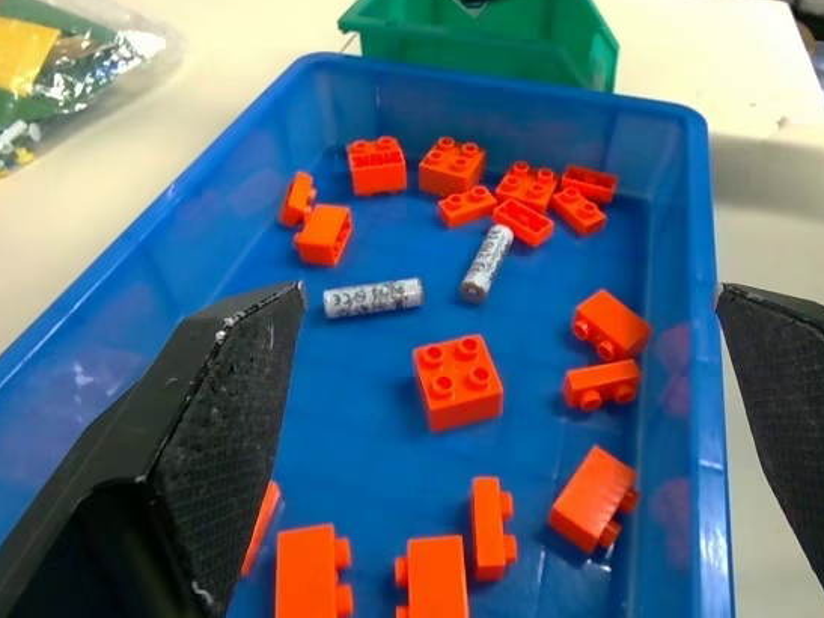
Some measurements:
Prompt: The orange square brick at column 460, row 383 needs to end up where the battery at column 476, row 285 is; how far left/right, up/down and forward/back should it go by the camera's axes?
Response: 0.8 cm to the right; 3.8 cm up; 4.7 cm forward.

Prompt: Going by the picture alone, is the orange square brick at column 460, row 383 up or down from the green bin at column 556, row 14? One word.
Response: Down.

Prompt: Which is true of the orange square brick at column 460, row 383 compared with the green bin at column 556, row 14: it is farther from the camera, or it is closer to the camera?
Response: Closer.

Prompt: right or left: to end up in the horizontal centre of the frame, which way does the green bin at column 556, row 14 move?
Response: Left.

